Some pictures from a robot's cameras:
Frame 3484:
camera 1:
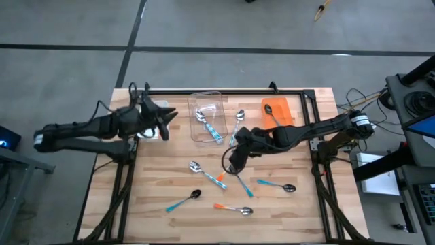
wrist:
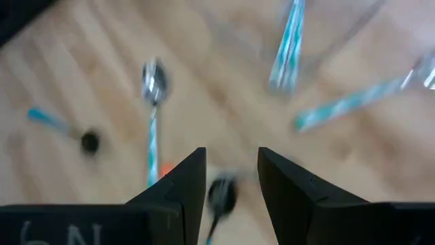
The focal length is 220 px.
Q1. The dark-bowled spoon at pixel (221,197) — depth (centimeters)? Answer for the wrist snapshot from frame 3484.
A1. 25.6 cm

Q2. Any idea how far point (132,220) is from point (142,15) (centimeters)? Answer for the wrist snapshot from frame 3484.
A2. 39.7 cm

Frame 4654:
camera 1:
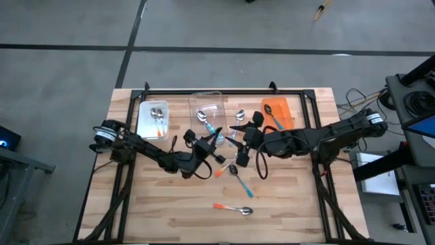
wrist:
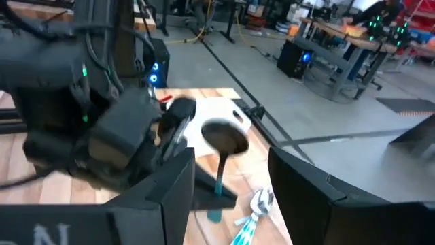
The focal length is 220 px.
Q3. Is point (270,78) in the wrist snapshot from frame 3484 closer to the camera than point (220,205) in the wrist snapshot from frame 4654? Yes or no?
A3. No

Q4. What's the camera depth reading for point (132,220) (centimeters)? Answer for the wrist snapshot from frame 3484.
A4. 3.3 cm

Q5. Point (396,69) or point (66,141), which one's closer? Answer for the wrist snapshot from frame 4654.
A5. Point (66,141)

